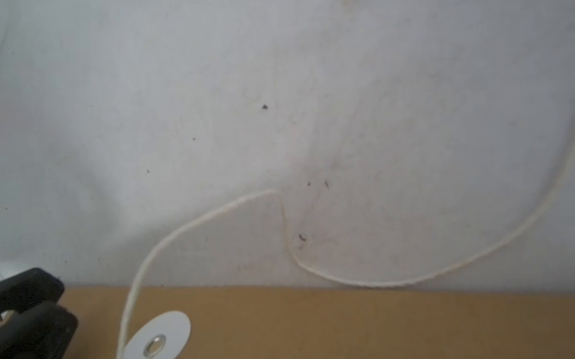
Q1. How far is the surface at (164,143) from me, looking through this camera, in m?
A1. approx. 0.099 meters

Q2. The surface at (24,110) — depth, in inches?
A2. approx. 4.7 inches

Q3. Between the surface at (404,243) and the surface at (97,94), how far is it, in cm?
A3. approx. 11.7 centimeters

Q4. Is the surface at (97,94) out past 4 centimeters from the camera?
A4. yep

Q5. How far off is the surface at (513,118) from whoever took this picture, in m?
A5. approx. 0.068 meters

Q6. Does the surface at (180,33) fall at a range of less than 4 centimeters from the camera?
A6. nope

